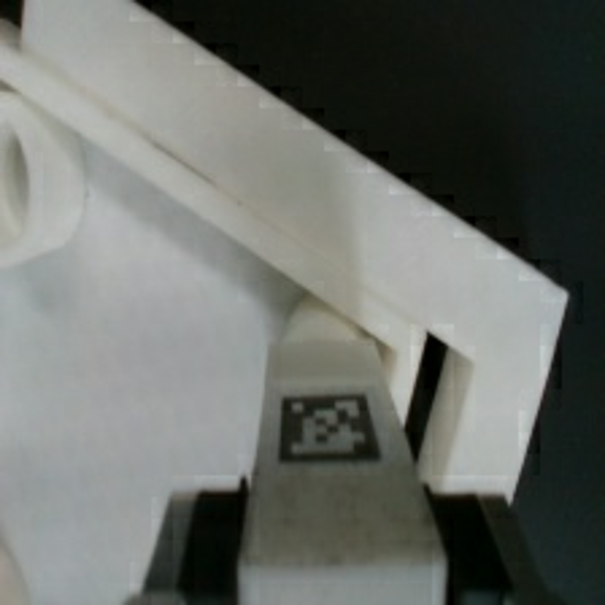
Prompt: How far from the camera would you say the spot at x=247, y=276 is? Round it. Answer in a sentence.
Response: In camera coordinates, the spot at x=247, y=276 has a depth of 16 cm.

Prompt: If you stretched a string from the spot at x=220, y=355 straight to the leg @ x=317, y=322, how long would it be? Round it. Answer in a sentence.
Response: A straight line from the spot at x=220, y=355 to the leg @ x=317, y=322 would be 4 cm long.

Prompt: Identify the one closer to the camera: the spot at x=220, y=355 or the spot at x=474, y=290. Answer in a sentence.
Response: The nearer to the camera, of the spot at x=220, y=355 and the spot at x=474, y=290, is the spot at x=474, y=290.

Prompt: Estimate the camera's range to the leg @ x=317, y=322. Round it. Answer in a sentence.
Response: The picture puts the leg @ x=317, y=322 at a depth of 14 cm.

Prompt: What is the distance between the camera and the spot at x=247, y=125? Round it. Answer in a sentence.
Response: The camera depth at the spot at x=247, y=125 is 12 cm.

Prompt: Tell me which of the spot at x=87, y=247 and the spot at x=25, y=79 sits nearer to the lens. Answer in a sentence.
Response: Measured from the camera, the closer of the spot at x=87, y=247 and the spot at x=25, y=79 is the spot at x=25, y=79.

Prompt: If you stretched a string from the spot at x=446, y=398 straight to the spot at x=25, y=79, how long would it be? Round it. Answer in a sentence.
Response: The spot at x=25, y=79 lies at a distance from the spot at x=446, y=398 of about 14 cm.

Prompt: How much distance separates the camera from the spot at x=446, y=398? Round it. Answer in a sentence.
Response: From the viewpoint of this photo, the spot at x=446, y=398 is 13 cm away.

